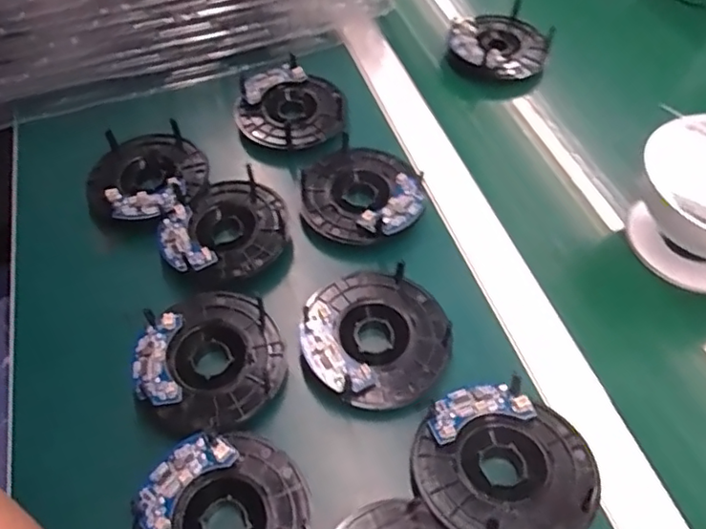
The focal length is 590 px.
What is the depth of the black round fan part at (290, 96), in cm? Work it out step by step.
Endpoints: (235, 104), (345, 103)
True size ~ 10.2 cm
Size in pixels = sqrt((345 - 235)**2 + (104 - 103)**2) = 110 px
Distance from the camera = focal length * true size / size in pixels = 590 * 10.2 / 110 = 54.7 cm
